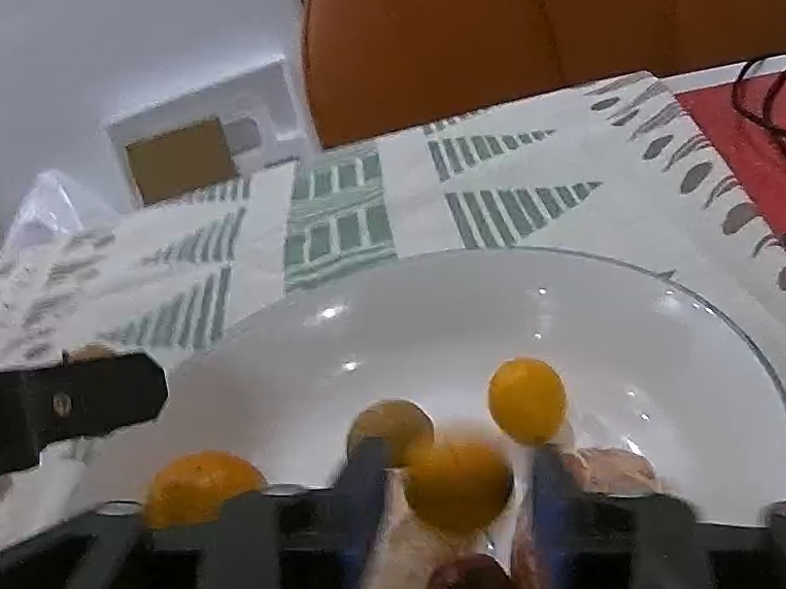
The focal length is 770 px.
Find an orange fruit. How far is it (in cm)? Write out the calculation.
Location: (458, 481)
Opposite edges: (457, 431), (457, 538)
Apparent size = 538 - 431 = 107 px
Physical size ≈ 1.9 cm
Distance = focal length * physical size / apparent size = 770 * 1.9 / 107 = 13.7 cm
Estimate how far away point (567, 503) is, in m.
0.098
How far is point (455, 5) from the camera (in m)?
0.680
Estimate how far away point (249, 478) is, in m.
0.211
